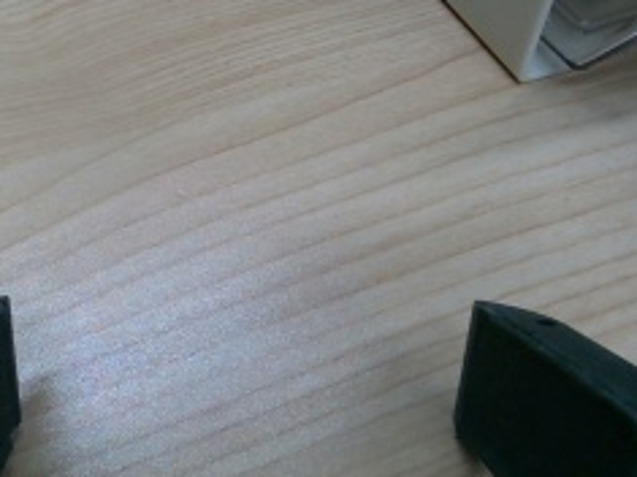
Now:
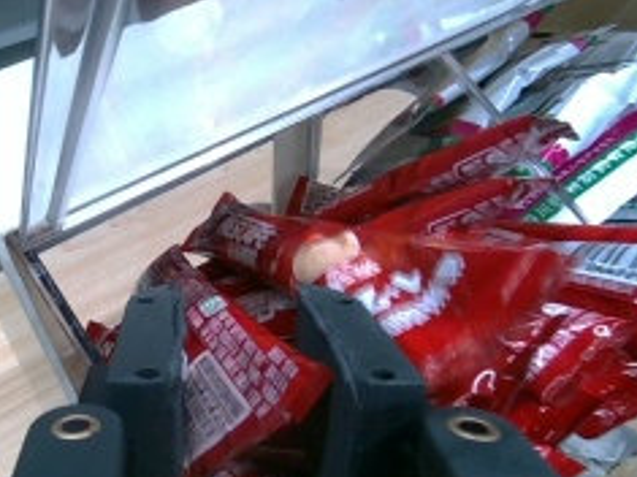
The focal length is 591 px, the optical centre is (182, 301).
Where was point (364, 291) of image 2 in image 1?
out of view
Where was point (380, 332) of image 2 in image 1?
on the gripper
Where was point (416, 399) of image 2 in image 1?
on the gripper
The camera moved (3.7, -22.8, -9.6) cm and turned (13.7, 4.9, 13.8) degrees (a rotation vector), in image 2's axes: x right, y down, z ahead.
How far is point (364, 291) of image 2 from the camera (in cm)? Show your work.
Match in image 1: out of view, so can't triangulate
Depth by eye ≈ 11.3 cm
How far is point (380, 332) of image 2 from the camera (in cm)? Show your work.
Match in image 1: it moves with the camera, so can't triangulate
Depth by eye ≈ 8.5 cm
